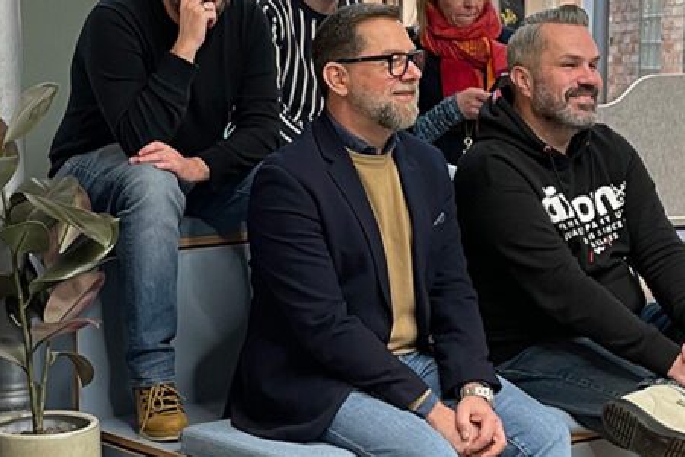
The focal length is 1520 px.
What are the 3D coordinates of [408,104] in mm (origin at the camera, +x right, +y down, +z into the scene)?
(137, -260, 3221)

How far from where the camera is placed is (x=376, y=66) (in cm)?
320

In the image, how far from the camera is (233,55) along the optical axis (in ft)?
12.2

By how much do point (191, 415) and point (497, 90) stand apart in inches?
40.9

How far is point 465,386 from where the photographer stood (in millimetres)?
3112

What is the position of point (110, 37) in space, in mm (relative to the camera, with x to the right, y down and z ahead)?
(-546, -450, 3562)

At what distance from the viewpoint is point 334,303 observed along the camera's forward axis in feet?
9.92

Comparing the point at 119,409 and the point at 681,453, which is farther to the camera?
the point at 119,409

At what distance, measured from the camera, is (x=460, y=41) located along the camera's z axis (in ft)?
14.4

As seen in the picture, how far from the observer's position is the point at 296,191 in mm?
3077

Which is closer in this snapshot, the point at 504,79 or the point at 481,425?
the point at 481,425

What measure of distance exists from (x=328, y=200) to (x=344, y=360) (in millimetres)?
329

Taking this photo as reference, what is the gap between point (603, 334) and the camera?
3.32 metres

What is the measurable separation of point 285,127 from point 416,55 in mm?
736

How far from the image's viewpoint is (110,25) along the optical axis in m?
3.58

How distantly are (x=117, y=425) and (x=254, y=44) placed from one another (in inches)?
38.8

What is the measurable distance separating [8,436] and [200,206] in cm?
80

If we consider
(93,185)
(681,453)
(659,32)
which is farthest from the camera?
(659,32)

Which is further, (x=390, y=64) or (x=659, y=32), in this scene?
(x=659, y=32)

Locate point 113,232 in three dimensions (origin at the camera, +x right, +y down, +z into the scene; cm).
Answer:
(-48, 1, 314)

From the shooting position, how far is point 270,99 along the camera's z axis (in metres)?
3.74

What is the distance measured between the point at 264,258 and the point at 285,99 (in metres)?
1.02

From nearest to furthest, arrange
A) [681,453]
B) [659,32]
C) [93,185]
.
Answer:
1. [681,453]
2. [93,185]
3. [659,32]
